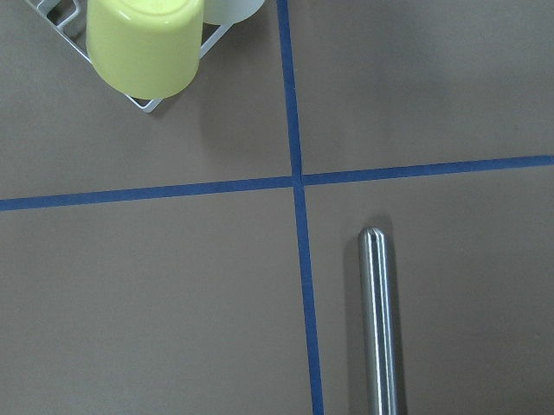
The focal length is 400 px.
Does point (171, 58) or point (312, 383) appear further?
point (312, 383)

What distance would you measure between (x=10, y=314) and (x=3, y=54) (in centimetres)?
23.2

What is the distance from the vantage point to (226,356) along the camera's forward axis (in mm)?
357

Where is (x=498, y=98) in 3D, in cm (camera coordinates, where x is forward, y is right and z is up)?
(37.0, 20.3, 10.2)

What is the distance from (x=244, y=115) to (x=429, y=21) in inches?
7.56

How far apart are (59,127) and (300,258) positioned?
0.245 metres

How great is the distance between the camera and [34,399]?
351mm

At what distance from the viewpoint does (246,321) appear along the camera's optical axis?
35.8 centimetres

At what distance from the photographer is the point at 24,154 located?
0.357m

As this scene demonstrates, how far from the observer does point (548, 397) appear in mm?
364

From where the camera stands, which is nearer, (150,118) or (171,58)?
(171,58)

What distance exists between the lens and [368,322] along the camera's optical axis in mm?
350

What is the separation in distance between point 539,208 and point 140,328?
1.236 ft

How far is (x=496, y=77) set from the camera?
14.59 inches

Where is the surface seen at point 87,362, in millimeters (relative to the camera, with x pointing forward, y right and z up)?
(354, -167, -135)

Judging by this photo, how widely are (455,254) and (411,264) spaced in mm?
41

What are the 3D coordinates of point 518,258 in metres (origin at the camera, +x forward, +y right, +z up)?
(0.366, 0.219, -0.044)

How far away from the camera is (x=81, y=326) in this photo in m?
0.354

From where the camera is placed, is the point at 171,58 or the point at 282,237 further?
the point at 282,237

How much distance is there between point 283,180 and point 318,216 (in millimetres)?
45

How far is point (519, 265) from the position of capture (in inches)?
14.42
